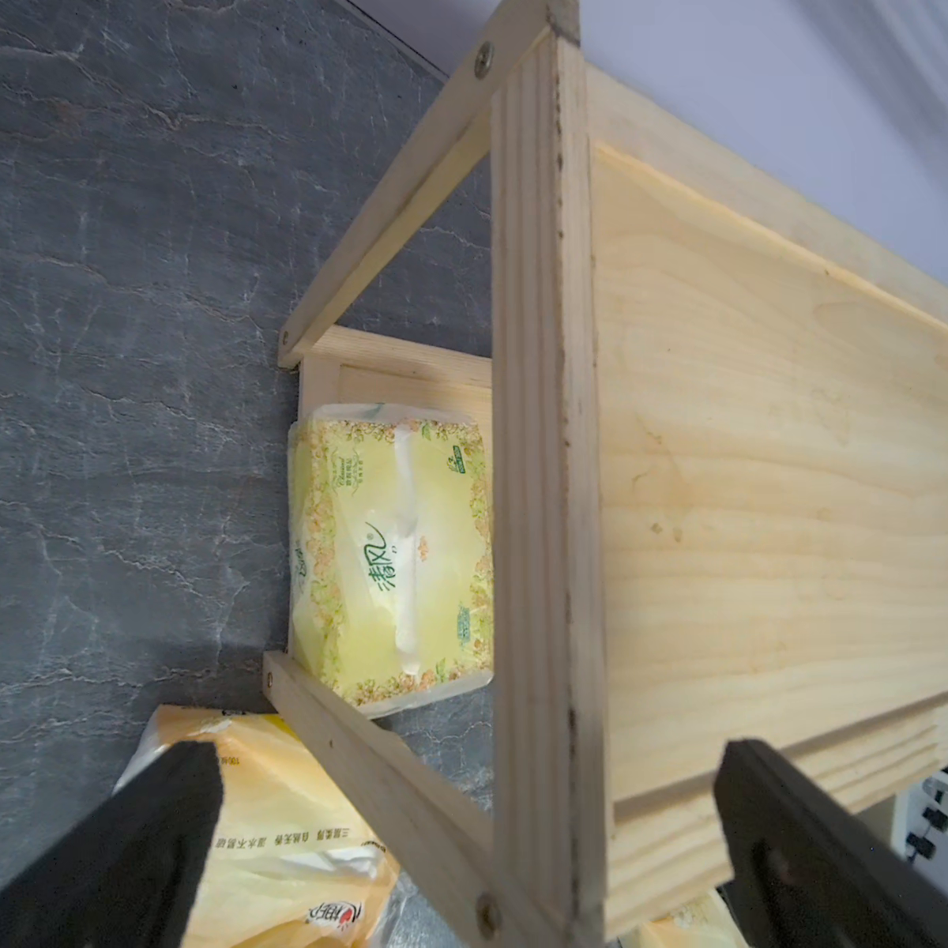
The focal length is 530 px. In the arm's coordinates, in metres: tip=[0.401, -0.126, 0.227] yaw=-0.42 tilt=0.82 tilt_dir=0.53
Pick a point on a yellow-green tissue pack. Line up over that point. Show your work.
Yellow-green tissue pack: pixel (391, 587)
Spot straight below the gripper: (239, 637)
Gap right in the picture ≈ 0.054 m
Gap up in the picture ≈ 0.024 m
Picture right, in the arm's axes = (cos(yaw), sin(yaw)) = (cos(-0.42), sin(-0.42)) = (0.913, -0.408)
Picture up, in the arm's axes = (-sin(yaw), cos(yaw)) = (0.408, 0.913)
Move = gap right * picture right + gap up * picture up = 0.054 * (0.913, -0.408) + 0.024 * (0.408, 0.913) = (0.059, 0.000) m
New position = tip + move = (0.401, -0.126) + (0.059, 0.000) = (0.460, -0.126) m
Distance to move = sqrt(0.059^2 + 0.000^2) = 0.059 m
Lined up before moving (within 0.02 m)? 0.059 >= 0.02, so no
